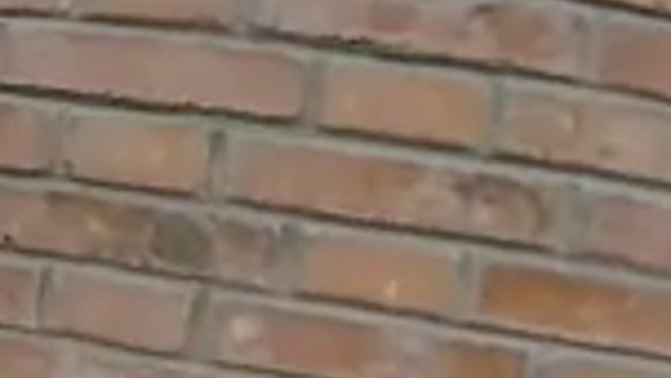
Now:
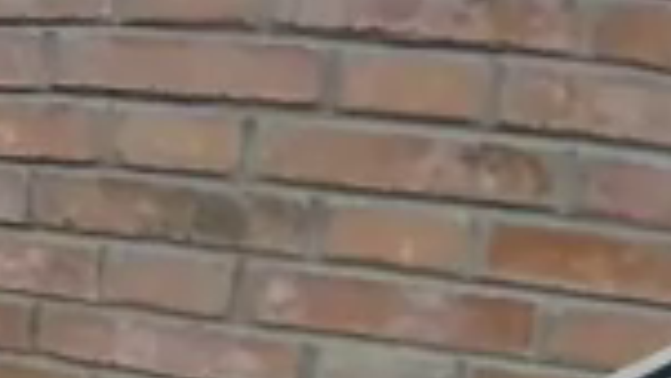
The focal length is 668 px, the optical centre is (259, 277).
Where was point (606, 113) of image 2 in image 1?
[613, 146]
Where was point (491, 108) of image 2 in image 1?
[488, 135]
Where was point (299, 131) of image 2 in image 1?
[275, 148]
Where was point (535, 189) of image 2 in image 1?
[533, 225]
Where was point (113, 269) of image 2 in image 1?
[56, 293]
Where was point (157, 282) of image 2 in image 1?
[106, 311]
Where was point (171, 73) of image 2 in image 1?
[132, 77]
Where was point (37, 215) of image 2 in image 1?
out of view
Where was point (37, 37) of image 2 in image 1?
out of view
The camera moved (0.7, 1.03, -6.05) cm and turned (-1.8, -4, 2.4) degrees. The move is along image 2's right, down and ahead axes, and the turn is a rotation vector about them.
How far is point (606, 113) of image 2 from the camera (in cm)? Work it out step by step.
In image 1: (613, 146)
Lens distortion: too large to triangulate
Depth ≈ 46.5 cm
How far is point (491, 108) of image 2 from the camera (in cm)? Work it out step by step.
In image 1: (488, 135)
Lens distortion: too large to triangulate
Depth ≈ 48.3 cm
